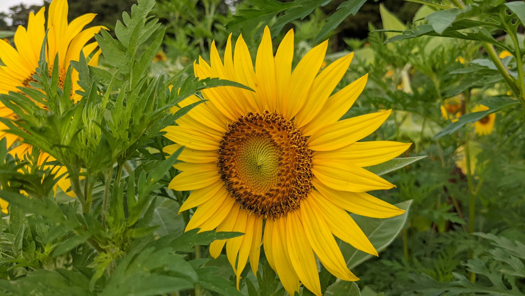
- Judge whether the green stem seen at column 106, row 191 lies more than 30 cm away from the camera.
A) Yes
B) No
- B) No
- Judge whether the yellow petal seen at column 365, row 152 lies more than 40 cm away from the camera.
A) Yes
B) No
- B) No
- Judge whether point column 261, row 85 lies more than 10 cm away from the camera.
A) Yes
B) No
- A) Yes
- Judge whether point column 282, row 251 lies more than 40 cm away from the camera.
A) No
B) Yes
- A) No
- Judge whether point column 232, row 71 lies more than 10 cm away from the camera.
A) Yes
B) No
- A) Yes
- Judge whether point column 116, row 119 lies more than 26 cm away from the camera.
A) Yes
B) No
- B) No
